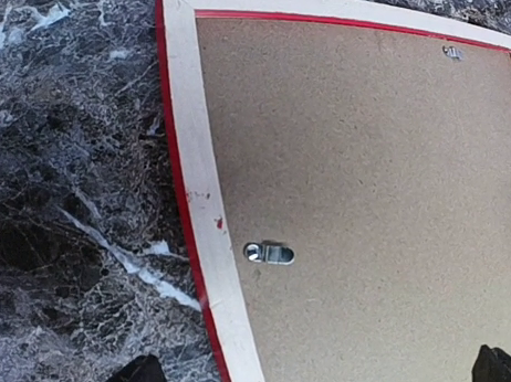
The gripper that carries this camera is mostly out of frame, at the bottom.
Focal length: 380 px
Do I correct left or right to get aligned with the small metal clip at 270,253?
left
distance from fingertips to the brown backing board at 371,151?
14.3cm
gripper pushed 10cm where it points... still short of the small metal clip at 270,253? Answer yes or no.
no
